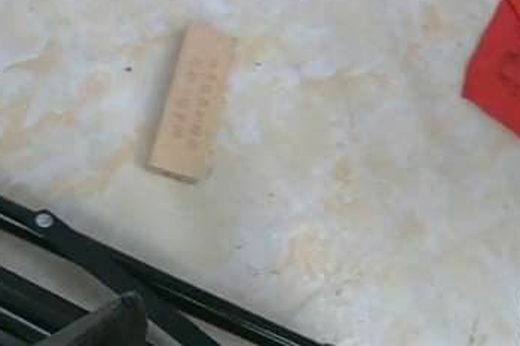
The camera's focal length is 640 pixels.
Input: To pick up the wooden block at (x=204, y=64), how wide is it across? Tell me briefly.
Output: Approximately 2.4 centimetres.
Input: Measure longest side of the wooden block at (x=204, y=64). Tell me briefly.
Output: 7.6 centimetres or so.
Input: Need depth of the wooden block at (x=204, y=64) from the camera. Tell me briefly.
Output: 30.9 centimetres, roughly.
